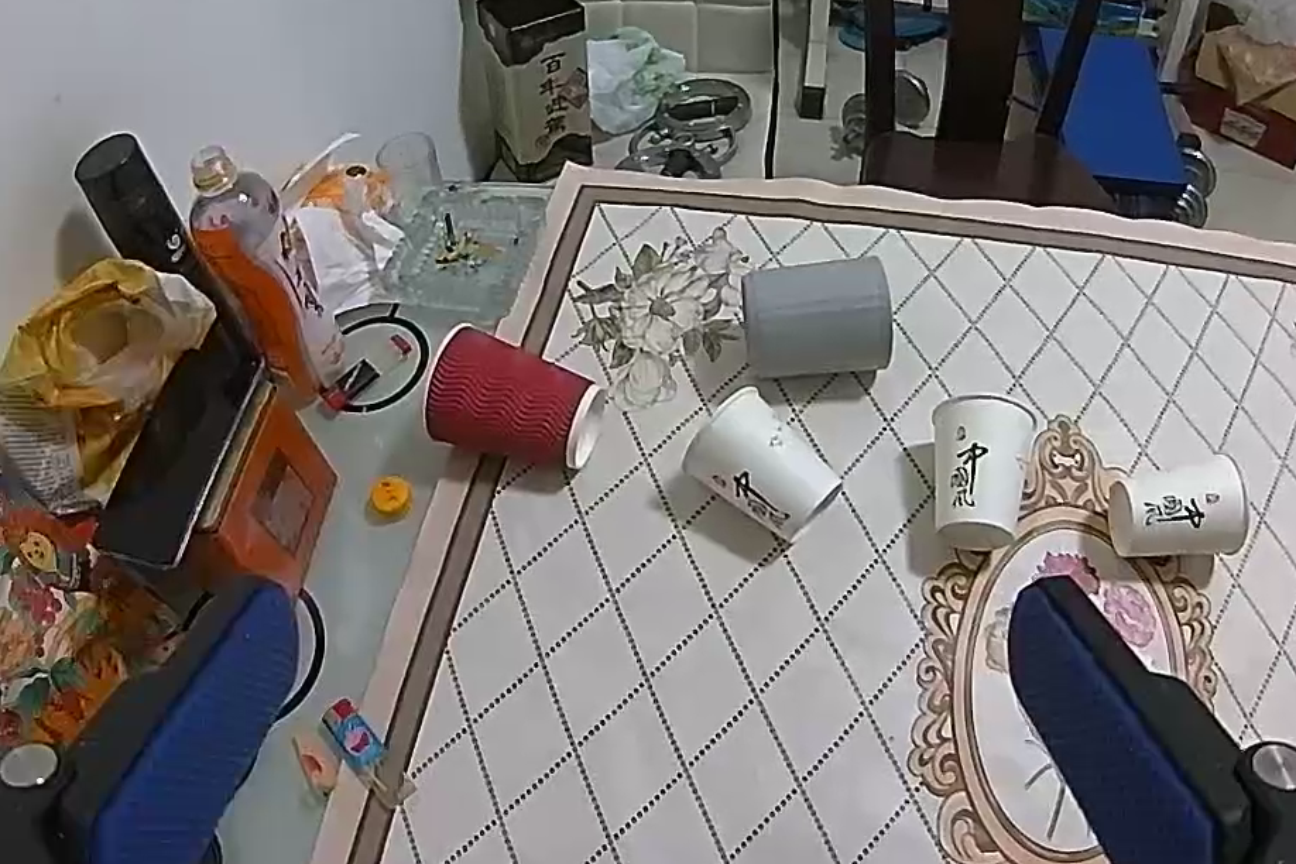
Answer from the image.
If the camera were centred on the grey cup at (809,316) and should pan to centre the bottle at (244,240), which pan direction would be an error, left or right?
right

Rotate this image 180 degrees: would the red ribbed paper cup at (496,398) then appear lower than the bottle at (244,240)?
no

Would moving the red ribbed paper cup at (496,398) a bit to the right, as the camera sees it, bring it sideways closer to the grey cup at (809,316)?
yes

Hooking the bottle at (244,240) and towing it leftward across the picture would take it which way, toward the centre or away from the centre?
away from the centre

